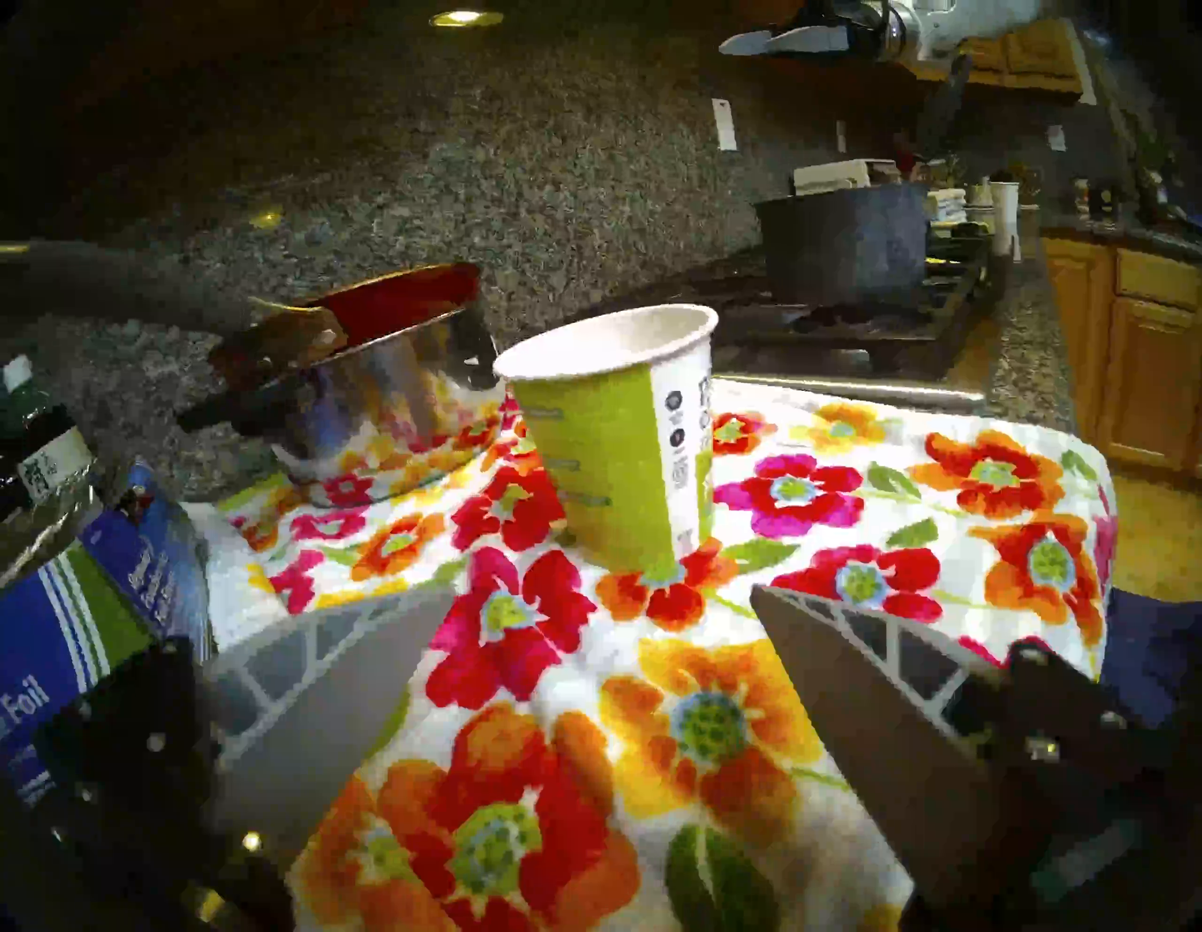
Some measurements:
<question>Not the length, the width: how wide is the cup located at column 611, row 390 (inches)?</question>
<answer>The cup located at column 611, row 390: about 2.7 inches.</answer>
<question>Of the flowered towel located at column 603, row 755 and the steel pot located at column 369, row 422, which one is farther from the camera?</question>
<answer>The more distant is the steel pot.</answer>
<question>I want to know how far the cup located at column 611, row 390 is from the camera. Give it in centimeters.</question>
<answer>I'd estimate 14.7 centimeters.</answer>
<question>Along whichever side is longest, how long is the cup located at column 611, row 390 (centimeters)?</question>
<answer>It comes to about 10.7 centimeters.</answer>
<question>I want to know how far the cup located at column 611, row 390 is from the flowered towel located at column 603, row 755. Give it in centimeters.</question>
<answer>~10.9 centimeters</answer>
